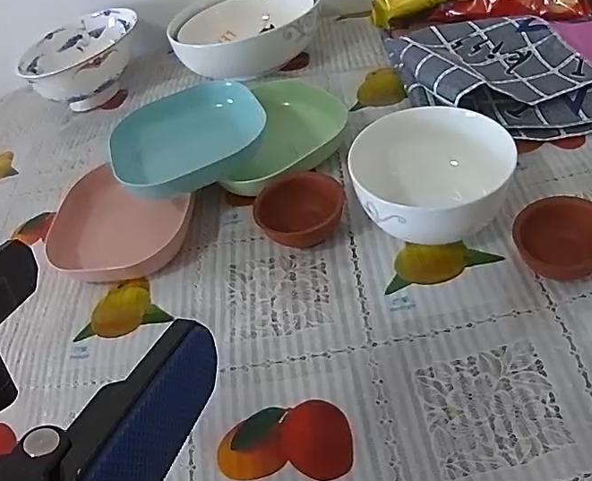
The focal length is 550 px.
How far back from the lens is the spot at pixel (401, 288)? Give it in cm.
That's 38.1 cm.
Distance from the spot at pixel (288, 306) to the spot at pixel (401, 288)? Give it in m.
About 0.081 m, straight-line.
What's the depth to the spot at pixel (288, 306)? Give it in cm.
39.3 cm.
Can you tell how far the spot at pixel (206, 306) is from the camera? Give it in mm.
416 mm, roughly.
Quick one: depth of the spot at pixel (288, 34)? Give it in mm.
587 mm from the camera.
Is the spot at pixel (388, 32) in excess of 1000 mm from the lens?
No.
